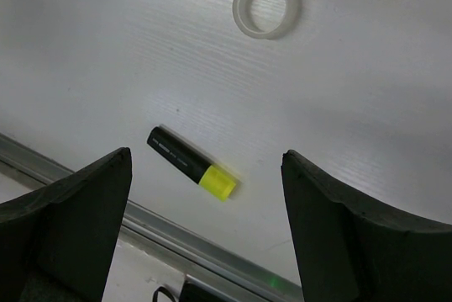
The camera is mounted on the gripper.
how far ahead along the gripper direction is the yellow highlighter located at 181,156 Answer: 10.5 cm
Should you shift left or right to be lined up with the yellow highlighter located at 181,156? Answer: left
